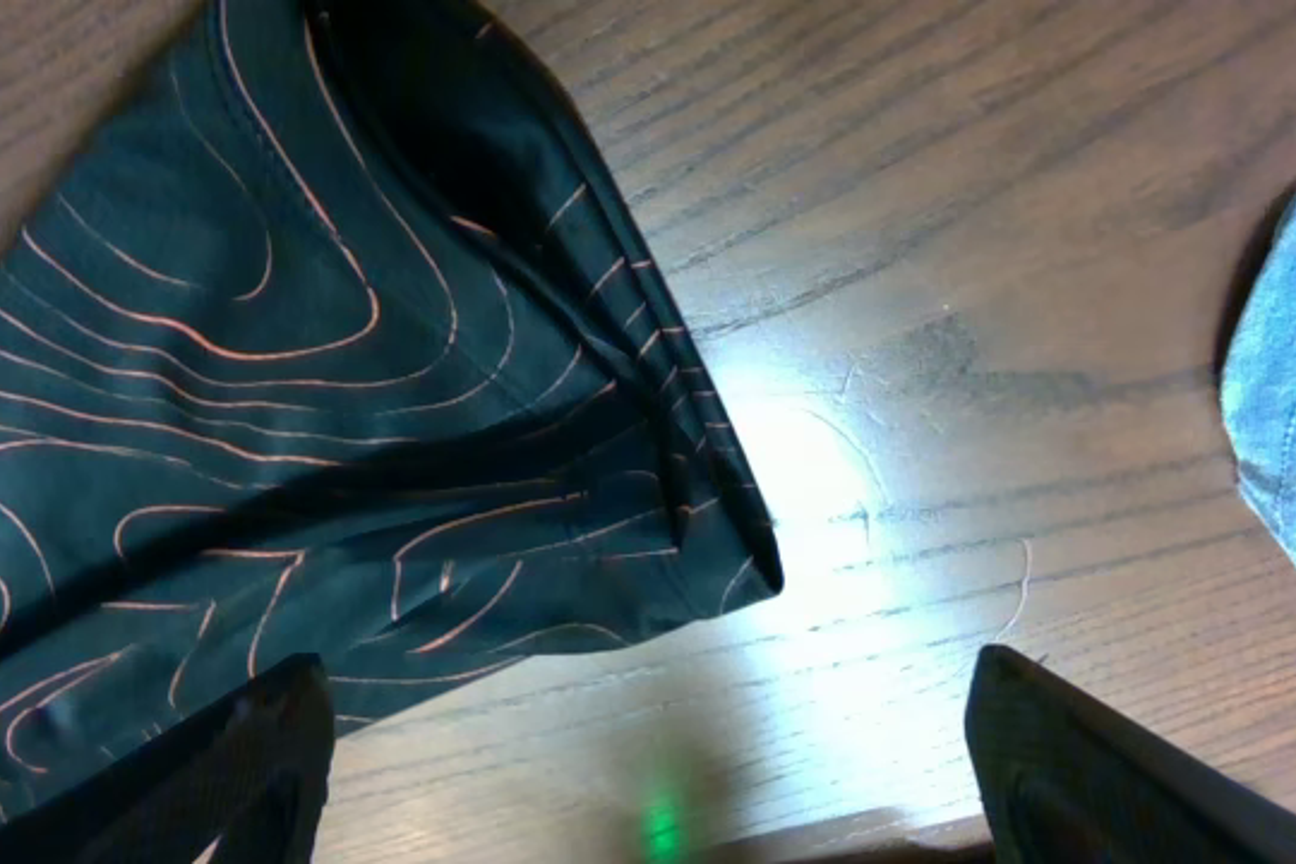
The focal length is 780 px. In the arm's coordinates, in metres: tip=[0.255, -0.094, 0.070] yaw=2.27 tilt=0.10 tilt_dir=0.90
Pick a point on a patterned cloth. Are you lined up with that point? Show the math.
Patterned cloth: pixel (306, 416)
Where the gripper would land: (637, 403)
Error right in the image ≈ -0.070 m
Error up in the image ≈ -0.003 m
Image right, in the arm's axes = (cos(yaw), sin(yaw)) = (cos(2.27), sin(2.27)) = (-0.644, 0.765)
Image up, in the arm's axes = (-sin(yaw), cos(yaw)) = (-0.765, -0.644)
Move = error right × image right + error up × image up = -0.070 × (-0.644, 0.765) + (-0.003) × (-0.765, -0.644) = (0.047, -0.052) m
Goal = tip + move = (0.255, -0.094) + (0.047, -0.052) = (0.302, -0.146) m
Length of the move = √(0.047² + (-0.052)²) = 0.070 m
Lined up (within 0.02 m)? 0.070 ≥ 0.02, so no
